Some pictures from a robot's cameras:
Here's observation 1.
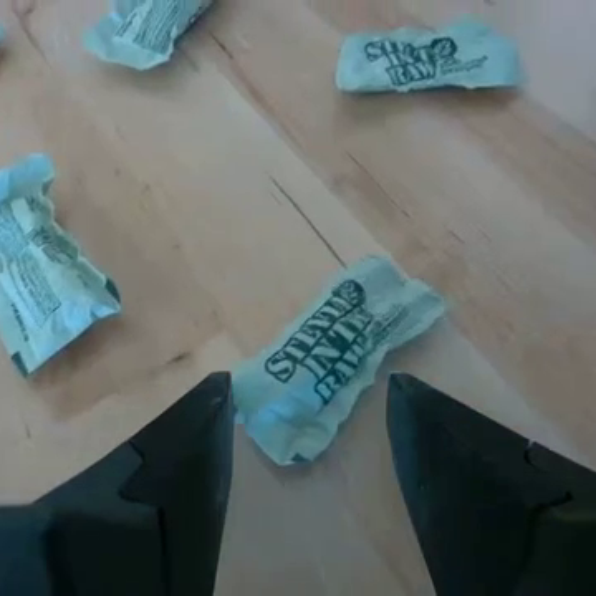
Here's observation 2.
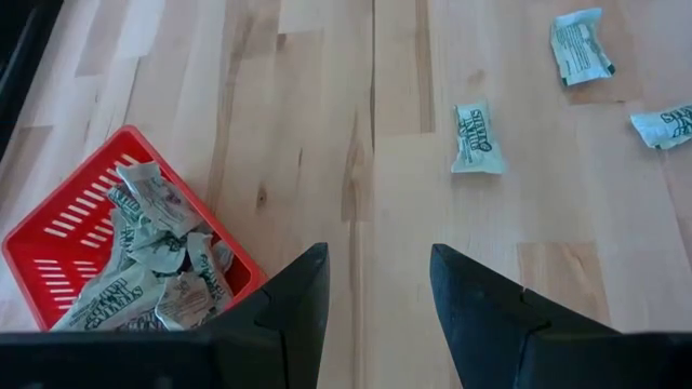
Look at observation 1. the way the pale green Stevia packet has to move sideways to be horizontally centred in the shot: right.
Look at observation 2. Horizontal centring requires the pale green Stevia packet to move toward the left.
